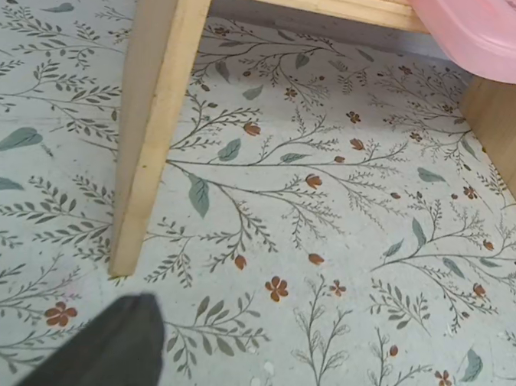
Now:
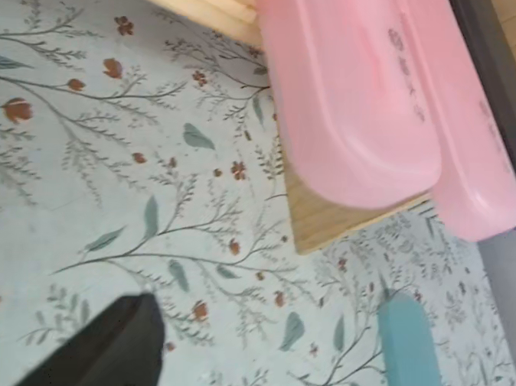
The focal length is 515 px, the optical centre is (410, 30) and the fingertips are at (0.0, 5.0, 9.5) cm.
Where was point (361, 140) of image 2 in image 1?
[494, 37]
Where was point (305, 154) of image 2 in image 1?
[456, 50]
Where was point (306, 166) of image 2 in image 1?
[460, 56]
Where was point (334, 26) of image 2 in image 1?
out of view
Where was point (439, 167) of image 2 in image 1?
out of view
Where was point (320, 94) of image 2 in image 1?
[457, 22]
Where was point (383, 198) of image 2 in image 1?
out of view
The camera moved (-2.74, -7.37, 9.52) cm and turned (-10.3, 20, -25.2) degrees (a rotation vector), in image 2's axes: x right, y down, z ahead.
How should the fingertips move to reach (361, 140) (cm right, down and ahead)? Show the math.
Match in image 1: (494, 37)
Lens distortion: small
Without the rotation = (494, 37) rotated by (10.3, -20, 25.2) degrees = (327, -58)
Shift in y = -58 - 140 = -198 px
Pixels from centre = -58 - 30 = -88 px
Depth = (focal length * move down - pixels from centre * move ahead) / shift = (515 * (-7.37) - (-88) * 9.52) / (-198) = (-3795.55 - (-837.76)) / (-198) = -2957.79 / (-198) = 14.9 cm
Right of the camera: about -1.4 cm
Down from the camera: about 3.0 cm
From the fingertips = (right, down, depth) - fingertips = (-1.4, 3.0, 14.9) - (0.0, 5.0, 9.5) = (-1.4, -2.0, 5.4) cm
Would the fingertips close on that exact spot? no
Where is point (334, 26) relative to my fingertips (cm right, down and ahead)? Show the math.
Match in image 1: out of view, so can't triangulate
Estimated depth: about 16.7 cm
Right of the camera = (x - centre x) * depth / focal length = (334 - 410) * 16.7 / 515 = -2.5 cm
Down from the camera = (y - centre y) * depth / focal length = (26 - 30) * 16.7 / 515 = -0.1 cm
From the fingertips = (right, down, depth) - fingertips = (-2.5, -0.1, 16.7) - (0.0, 5.0, 9.5) = (-2.5, -5.1, 7.2) cm
Would the fingertips close on that exact spot? no
